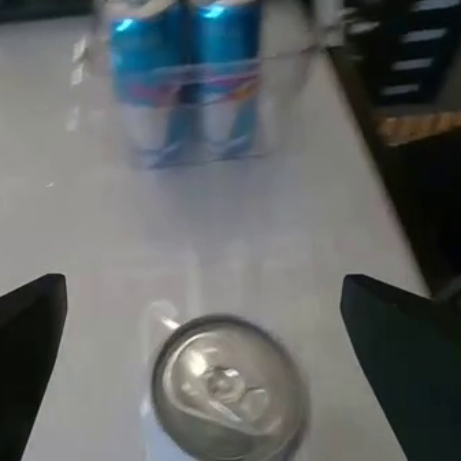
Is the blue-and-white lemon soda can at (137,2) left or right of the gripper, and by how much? Around 3.2 cm to the left.
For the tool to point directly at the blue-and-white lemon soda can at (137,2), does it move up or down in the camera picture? Nudge it up.
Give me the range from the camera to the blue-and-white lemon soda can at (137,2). It's about 28.4 cm away.
